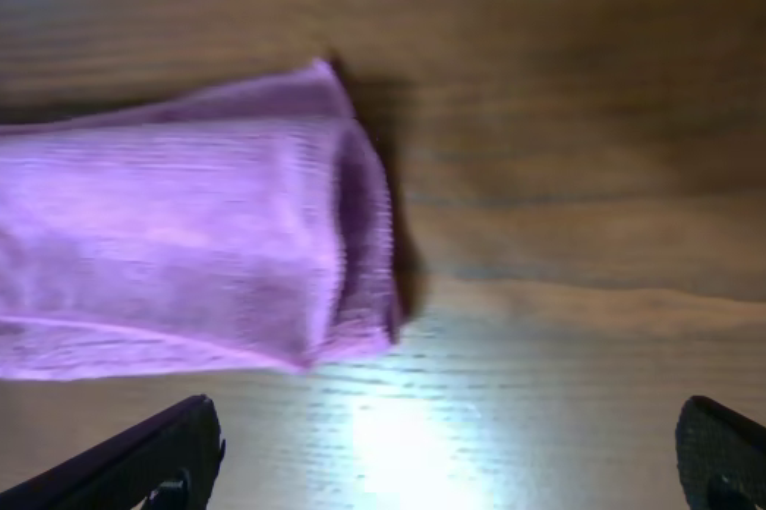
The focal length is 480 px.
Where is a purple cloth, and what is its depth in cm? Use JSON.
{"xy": [185, 217], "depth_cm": 16.2}
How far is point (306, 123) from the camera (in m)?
0.144
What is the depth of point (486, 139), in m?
0.161
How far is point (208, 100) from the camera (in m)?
0.179
